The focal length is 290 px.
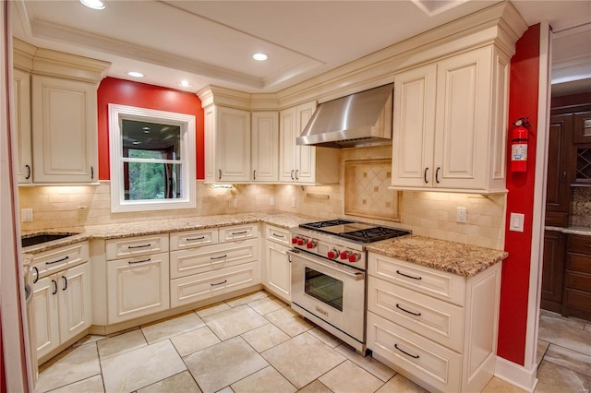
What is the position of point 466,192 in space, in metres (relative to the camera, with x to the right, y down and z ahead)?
(1.21, -0.03, 2.08)

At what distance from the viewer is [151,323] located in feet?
9.77

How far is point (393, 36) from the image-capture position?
7.58 ft

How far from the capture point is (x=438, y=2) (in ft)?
6.45

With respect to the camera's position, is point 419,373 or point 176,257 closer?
point 419,373

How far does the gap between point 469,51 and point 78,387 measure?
3604 mm

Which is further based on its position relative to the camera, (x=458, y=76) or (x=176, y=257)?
(x=176, y=257)

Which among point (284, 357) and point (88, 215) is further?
point (88, 215)

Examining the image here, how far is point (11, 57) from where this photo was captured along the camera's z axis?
3.14ft

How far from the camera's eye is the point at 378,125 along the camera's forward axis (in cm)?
248

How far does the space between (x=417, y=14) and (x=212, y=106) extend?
246 cm

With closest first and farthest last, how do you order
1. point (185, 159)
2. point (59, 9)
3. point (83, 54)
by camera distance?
point (59, 9) < point (83, 54) < point (185, 159)

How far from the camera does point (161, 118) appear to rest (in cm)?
350

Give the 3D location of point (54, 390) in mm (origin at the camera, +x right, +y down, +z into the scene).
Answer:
(-1656, 1338, 2023)

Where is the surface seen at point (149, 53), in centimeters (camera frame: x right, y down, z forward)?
(-133, -130, 268)

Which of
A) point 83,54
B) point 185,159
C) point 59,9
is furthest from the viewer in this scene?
point 185,159

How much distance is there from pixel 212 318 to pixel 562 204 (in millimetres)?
4015

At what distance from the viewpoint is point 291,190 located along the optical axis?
4.20 m

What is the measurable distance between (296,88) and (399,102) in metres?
1.39

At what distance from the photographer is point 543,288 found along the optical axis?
10.8ft

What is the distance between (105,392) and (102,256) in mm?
1127

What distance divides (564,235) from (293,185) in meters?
3.13

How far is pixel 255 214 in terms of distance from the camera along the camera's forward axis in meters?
4.09
